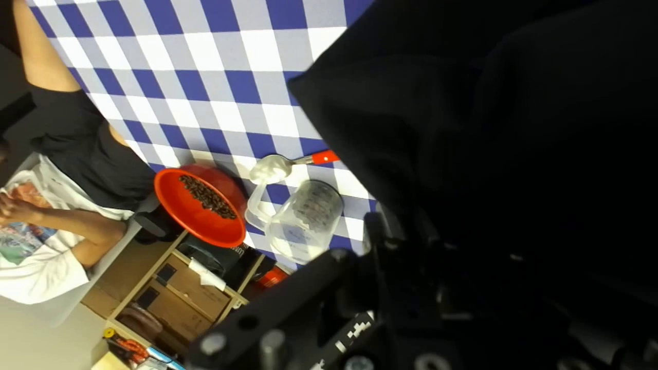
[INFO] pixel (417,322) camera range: 8.5 cm
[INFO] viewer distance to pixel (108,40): 48.7 cm
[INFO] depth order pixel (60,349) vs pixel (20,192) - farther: pixel (60,349)
